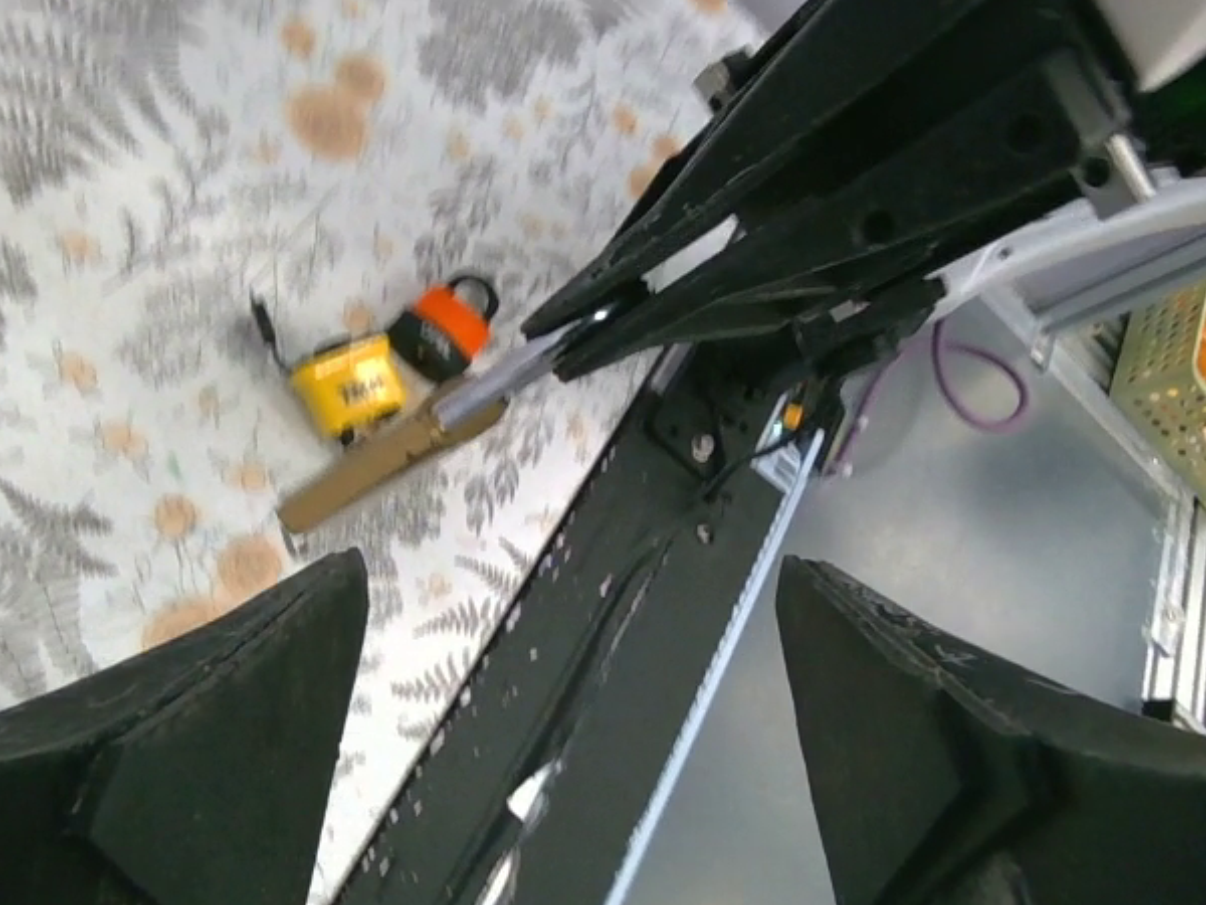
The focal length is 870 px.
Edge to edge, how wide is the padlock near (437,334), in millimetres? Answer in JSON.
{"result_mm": 42}
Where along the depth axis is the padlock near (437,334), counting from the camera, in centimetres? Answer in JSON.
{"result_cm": 44.9}
